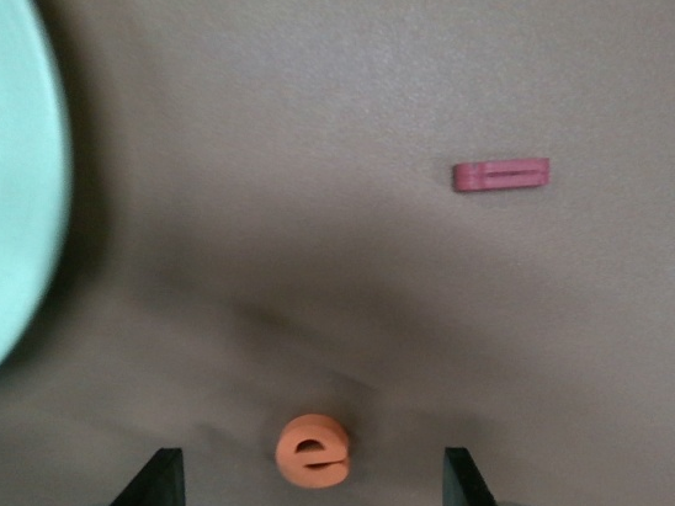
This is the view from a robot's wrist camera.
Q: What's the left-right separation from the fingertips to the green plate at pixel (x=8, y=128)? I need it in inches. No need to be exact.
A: 4 in left
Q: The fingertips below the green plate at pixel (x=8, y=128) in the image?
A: yes
